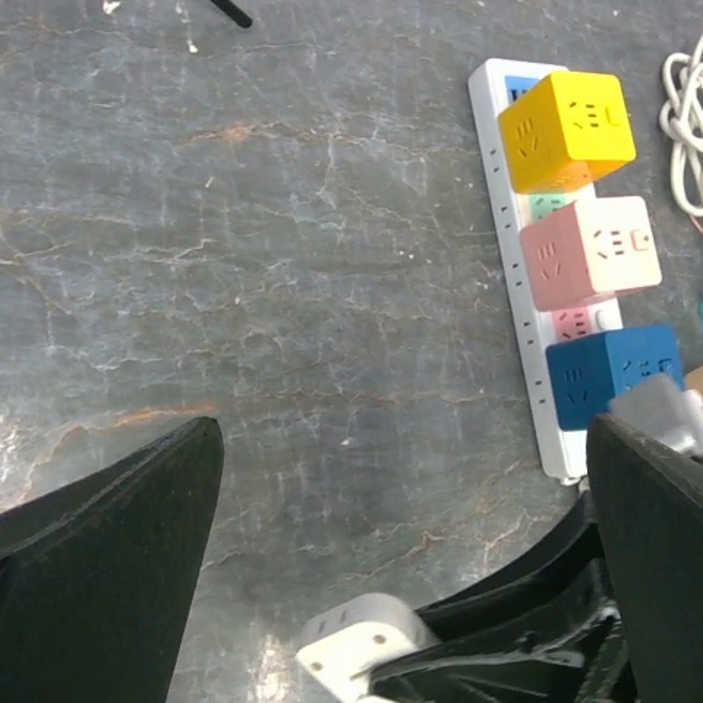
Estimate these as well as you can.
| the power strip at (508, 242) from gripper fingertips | 321 millimetres. |
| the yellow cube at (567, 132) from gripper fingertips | 300 millimetres. |
